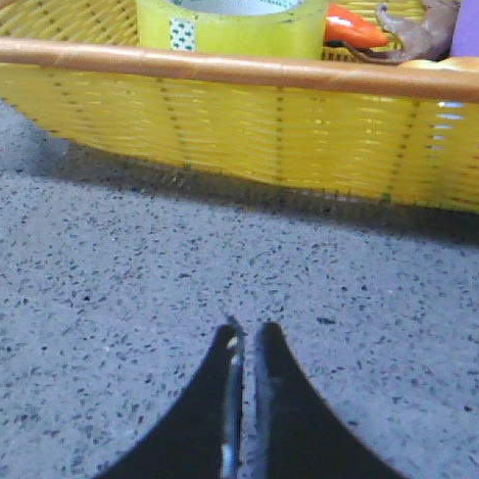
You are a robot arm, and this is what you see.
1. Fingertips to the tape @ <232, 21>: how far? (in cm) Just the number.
18.9
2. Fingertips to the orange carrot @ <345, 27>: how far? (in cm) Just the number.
28.4
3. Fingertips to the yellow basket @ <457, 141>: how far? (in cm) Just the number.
11.1
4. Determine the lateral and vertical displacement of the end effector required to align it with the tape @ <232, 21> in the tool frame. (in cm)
left 0.4 / up 7.7
